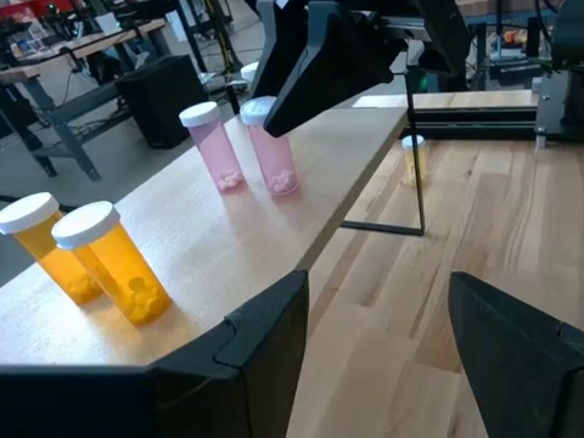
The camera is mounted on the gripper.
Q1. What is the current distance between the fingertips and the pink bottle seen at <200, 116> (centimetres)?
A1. About 20.8 centimetres from the pink bottle seen at <200, 116>.

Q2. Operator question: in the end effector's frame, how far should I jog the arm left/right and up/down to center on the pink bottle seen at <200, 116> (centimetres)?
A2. The sideways and vertical offset from the gripper's axis to the pink bottle seen at <200, 116> is 11.1 centimetres to the left and 3.2 centimetres up.

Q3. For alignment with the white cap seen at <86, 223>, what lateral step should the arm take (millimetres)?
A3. 124 millimetres to the left.

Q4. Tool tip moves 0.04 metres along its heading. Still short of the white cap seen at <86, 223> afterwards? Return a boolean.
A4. True

